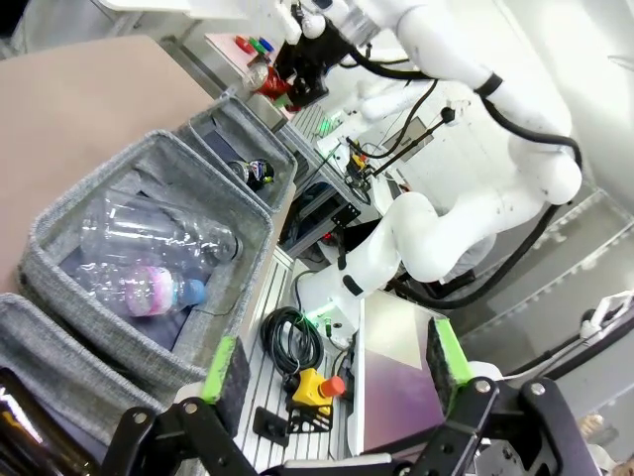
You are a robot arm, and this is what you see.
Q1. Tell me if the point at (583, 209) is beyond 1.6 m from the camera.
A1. Yes

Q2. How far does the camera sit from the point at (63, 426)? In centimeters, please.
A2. 24 cm

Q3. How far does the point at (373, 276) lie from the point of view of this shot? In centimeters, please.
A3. 81 cm

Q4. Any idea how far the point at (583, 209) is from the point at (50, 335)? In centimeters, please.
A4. 408 cm

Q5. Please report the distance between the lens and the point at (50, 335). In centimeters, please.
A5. 22 cm

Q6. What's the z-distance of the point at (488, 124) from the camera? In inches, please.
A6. 128 in

